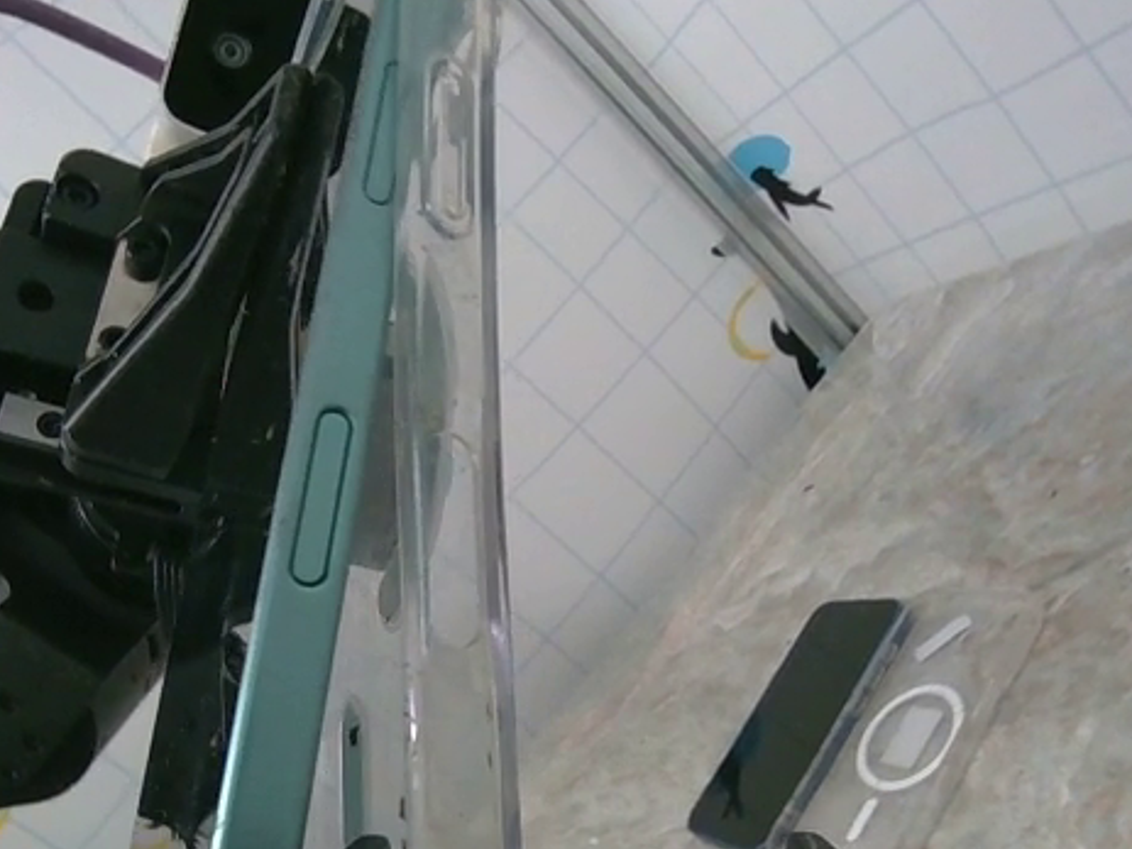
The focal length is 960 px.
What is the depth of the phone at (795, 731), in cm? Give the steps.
Real size ~ 14.6 cm
Edge pixels: (724, 848), (876, 600)
Size in pixels = sqrt((876 - 724)**2 + (848 - 600)**2) = 291 px
Distance from the camera = focal length * real size / size in pixels = 960 * 14.6 / 291 = 48.2 cm
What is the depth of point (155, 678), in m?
0.29
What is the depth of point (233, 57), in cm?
21.6
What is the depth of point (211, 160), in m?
0.17
